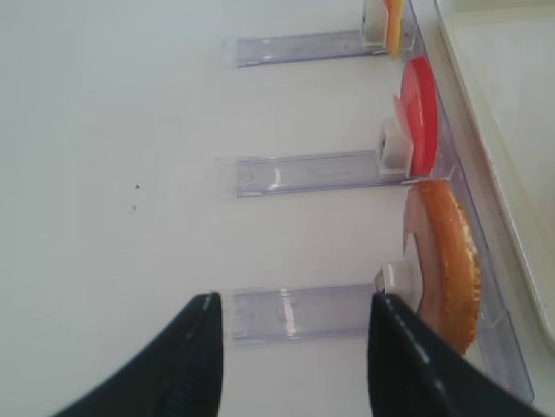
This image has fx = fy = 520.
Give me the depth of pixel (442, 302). Approximately 201 mm.
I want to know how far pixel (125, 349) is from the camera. About 301 mm.
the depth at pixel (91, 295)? Somewhere near 319 mm.
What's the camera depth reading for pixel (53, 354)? 306 mm.
